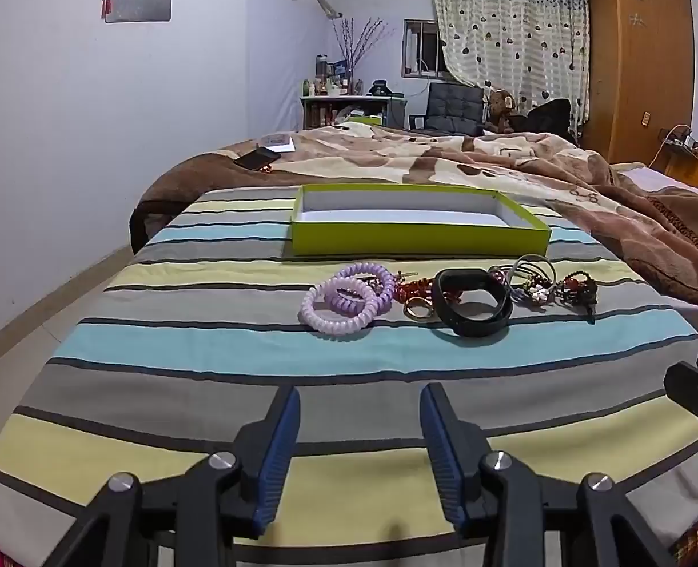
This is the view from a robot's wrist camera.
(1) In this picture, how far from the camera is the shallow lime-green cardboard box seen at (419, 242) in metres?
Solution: 0.337
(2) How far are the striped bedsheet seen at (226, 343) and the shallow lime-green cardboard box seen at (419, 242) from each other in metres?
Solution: 0.206
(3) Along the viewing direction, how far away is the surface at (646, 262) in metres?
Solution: 0.525
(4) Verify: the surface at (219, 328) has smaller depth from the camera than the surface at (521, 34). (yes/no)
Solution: Yes.
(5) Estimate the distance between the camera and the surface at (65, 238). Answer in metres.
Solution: 1.105
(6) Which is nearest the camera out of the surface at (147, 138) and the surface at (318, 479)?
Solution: surface at (318, 479)
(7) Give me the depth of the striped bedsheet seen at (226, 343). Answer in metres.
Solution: 0.220
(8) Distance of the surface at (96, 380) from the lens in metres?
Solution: 0.177
